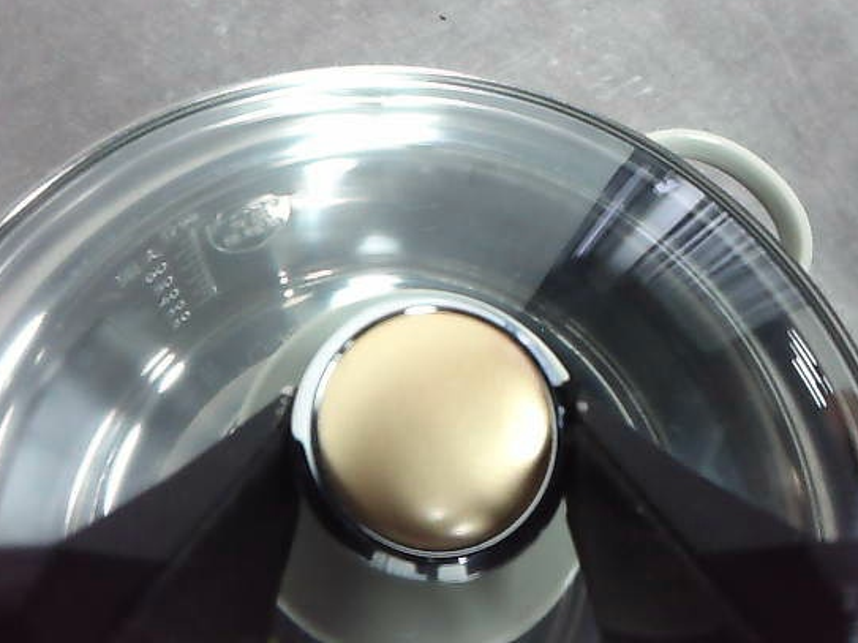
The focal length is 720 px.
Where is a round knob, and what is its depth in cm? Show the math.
Position in the image: (435, 413)
Edge pixels: (435, 312), (435, 552)
Apparent span = 552 − 312 = 240 px
Actual span ≈ 3.6 cm
Depth = focal length × actual span / apparent span = 720 × 3.6 / 240 = 10.8 cm
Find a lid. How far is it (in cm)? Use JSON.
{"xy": [168, 286], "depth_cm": 21.0}
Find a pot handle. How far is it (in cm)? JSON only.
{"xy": [700, 146], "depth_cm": 24.2}
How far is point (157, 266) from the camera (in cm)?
20.5
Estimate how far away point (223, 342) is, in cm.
22.6
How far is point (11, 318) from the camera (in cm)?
18.0
